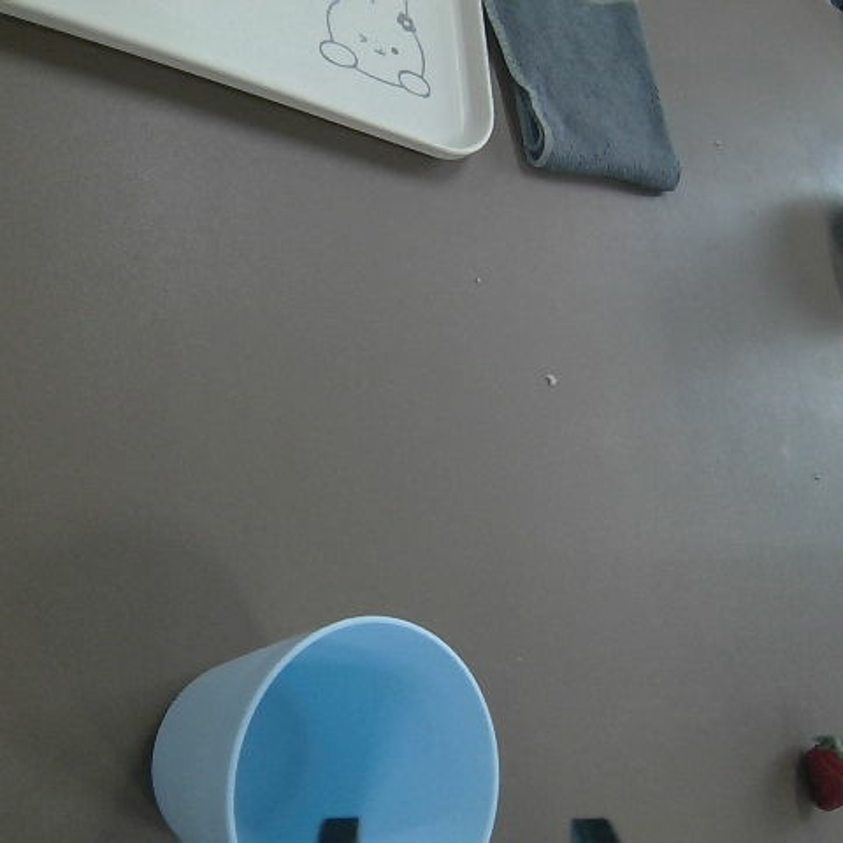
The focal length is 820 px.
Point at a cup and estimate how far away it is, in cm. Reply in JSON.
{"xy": [355, 719], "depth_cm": 25.8}
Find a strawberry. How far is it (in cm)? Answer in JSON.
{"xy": [838, 768], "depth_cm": 40.4}
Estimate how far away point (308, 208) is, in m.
0.331
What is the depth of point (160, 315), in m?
0.283
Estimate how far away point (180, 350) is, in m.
0.284
